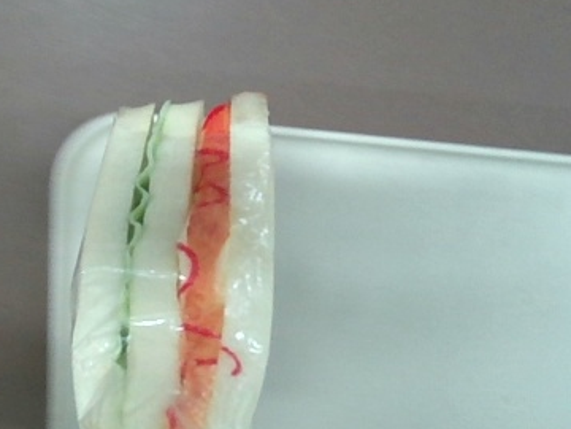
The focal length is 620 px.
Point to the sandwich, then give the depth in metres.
(172, 343), 0.13 m

